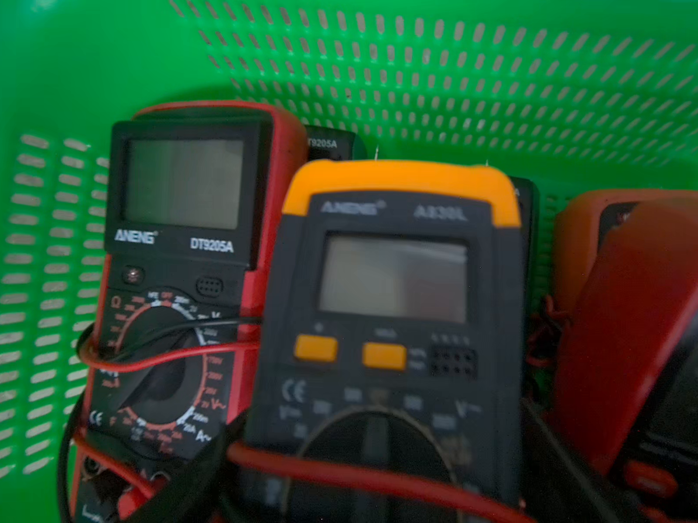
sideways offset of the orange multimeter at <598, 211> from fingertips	Right 9.8 centimeters.
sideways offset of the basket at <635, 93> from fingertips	Right 10.4 centimeters.
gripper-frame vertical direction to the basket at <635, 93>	Up.
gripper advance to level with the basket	7.8 centimeters.
